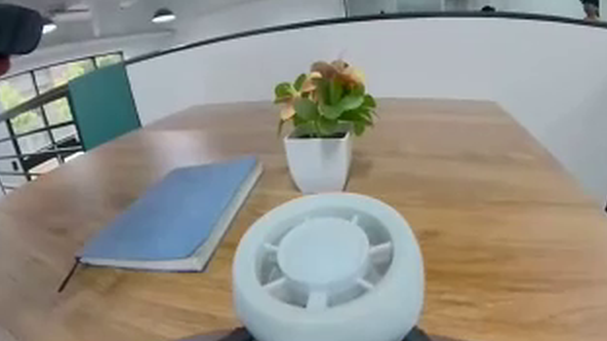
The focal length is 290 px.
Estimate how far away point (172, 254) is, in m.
0.232
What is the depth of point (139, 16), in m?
5.474
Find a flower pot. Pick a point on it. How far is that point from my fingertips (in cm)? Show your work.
Where the fingertips would meet: at (316, 328), depth: about 10.7 cm
Flower pot: at (319, 164), depth: about 31.3 cm
Ahead = object depth - fingertip depth = 31.3 - 10.7 = 20.6 cm
Right of the fingertips: about -1.0 cm
Down from the fingertips: about -8.1 cm
Straight-line distance = sqrt(ahead^2 + right^2 + down^2) = sqrt(20.6^2 + (-1.0)^2 + (-8.1)^2) = 22.2 cm
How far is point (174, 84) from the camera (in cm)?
100.4
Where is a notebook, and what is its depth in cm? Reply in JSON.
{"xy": [180, 221], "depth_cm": 27.9}
